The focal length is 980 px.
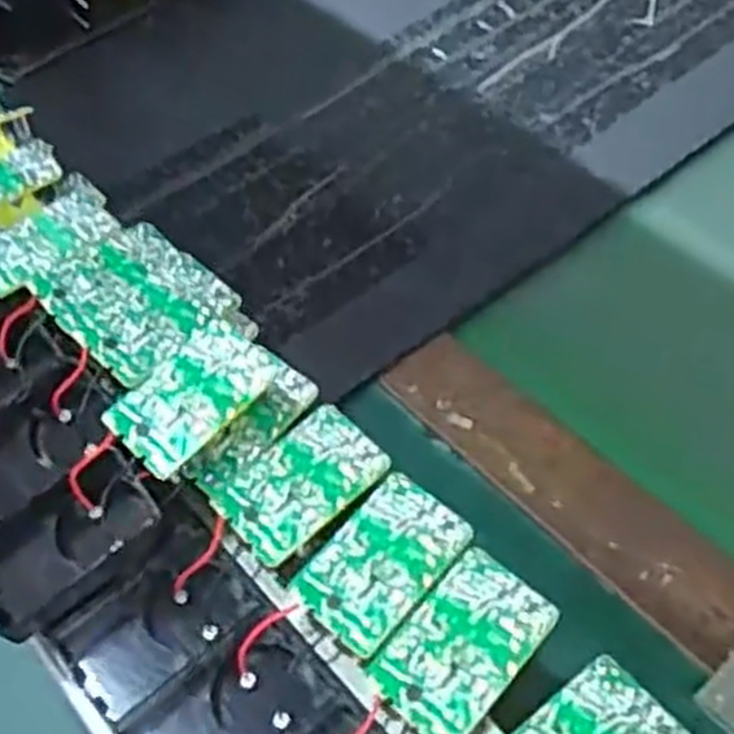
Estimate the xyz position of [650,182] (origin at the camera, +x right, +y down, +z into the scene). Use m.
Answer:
(0.159, -0.106, 0.583)

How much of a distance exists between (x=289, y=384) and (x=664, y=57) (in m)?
0.389

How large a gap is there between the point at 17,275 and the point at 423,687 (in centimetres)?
23.5

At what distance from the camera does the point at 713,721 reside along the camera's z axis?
0.410 m

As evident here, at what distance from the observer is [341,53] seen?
2.182 feet

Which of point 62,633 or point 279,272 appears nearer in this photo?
point 62,633

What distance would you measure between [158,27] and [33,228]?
30.8cm

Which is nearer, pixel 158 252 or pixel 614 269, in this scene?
pixel 158 252

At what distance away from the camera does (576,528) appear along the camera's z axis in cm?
47.0

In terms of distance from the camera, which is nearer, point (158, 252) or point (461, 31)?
point (158, 252)

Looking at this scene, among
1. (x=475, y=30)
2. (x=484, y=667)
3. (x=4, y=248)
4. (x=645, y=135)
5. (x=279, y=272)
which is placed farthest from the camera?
(x=475, y=30)

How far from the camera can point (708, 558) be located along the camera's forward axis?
462 millimetres

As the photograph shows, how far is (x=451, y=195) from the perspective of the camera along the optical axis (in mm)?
587

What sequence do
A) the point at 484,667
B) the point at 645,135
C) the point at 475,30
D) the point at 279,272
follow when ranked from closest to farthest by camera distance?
1. the point at 484,667
2. the point at 279,272
3. the point at 645,135
4. the point at 475,30

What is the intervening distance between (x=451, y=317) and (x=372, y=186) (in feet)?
0.349

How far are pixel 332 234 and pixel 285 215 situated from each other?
0.031 metres

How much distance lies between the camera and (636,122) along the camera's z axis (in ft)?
2.028

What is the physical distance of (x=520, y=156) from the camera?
1.974 feet

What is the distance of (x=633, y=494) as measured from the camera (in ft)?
1.579

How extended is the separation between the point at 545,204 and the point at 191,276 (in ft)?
0.811

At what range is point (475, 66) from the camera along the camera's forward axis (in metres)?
0.656

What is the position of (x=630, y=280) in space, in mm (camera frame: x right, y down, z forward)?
(140, -47, 553)

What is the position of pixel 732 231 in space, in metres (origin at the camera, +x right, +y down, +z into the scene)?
(0.199, -0.076, 0.573)
